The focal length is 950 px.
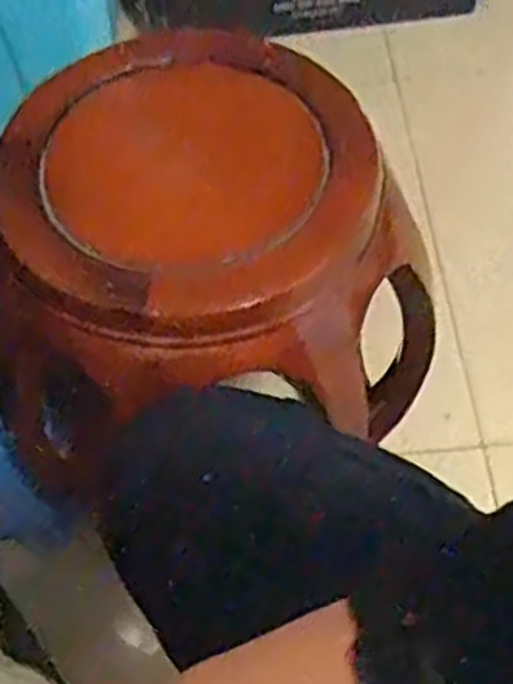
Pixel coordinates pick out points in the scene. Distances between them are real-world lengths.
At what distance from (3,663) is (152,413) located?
0.619 feet

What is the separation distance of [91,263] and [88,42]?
0.487 m

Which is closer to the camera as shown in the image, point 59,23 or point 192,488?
point 192,488

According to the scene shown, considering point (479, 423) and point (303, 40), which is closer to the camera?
point (479, 423)

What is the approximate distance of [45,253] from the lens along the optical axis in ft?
2.112

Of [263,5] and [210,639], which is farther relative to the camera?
[263,5]

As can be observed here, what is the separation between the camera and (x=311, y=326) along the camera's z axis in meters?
0.700

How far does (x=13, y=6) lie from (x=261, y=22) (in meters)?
0.423

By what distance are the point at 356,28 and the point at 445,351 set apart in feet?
1.743

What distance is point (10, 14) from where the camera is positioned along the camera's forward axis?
100.0 centimetres

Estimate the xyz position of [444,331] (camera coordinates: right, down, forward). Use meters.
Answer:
(0.216, -0.012, 1.094)

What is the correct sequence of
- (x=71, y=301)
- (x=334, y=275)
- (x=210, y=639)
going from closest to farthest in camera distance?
(x=210, y=639), (x=71, y=301), (x=334, y=275)

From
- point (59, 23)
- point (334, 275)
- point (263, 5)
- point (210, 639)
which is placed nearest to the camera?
point (210, 639)

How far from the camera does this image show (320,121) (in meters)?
0.712

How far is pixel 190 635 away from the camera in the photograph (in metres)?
0.574

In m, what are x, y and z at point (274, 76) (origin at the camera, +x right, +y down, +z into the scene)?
(0.013, -0.196, 0.718)

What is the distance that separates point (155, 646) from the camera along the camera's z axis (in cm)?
56.5

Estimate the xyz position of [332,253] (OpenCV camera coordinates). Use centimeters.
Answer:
(5.6, -6.4, 70.3)

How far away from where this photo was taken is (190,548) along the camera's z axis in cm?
59.3

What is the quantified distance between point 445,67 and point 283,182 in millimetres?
859

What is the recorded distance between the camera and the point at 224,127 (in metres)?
0.720

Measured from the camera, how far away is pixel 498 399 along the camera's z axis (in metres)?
1.137
